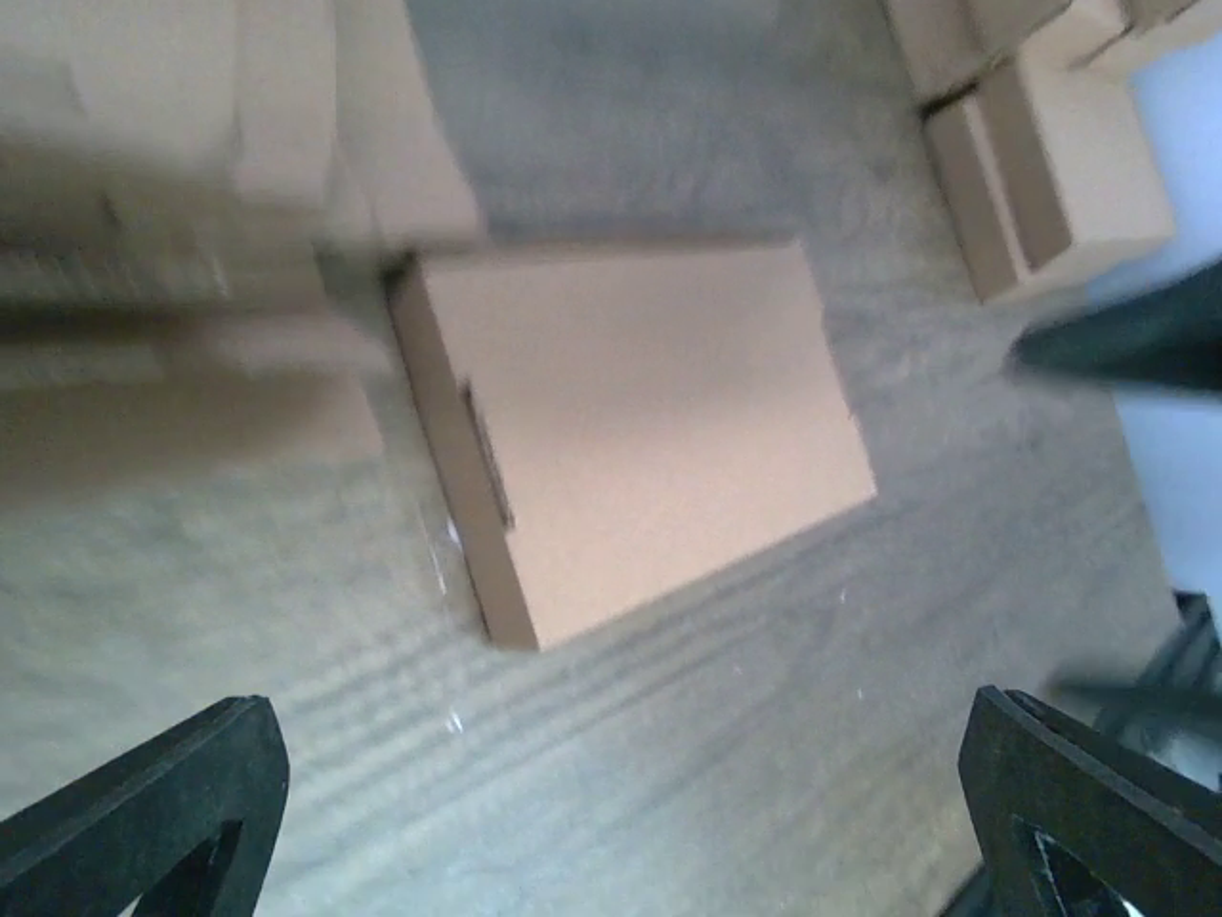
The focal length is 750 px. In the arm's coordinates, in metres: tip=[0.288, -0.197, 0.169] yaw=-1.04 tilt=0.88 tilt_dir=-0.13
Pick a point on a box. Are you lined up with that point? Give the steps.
Box: pixel (634, 411)
Going straight down, the gripper lands at: (295, 679)
Offset right in the image ≈ 0.108 m
Offset up in the image ≈ 0.095 m
Image right, in the arm's axes = (cos(yaw), sin(yaw)) = (cos(-1.04), sin(-1.04)) = (0.506, -0.862)
Image up, in the arm's axes = (-sin(yaw), cos(yaw)) = (0.862, 0.506)
Move = offset right × image right + offset up × image up = 0.108 × (0.506, -0.862) + 0.095 × (0.862, 0.506) = (0.137, -0.045) m
New position = tip + move = (0.288, -0.197) + (0.137, -0.045) = (0.425, -0.242) m
Length of the move = √(0.137² + (-0.045)²) = 0.144 m
Lined up (within 0.02 m)? 0.144 ≥ 0.02, so no
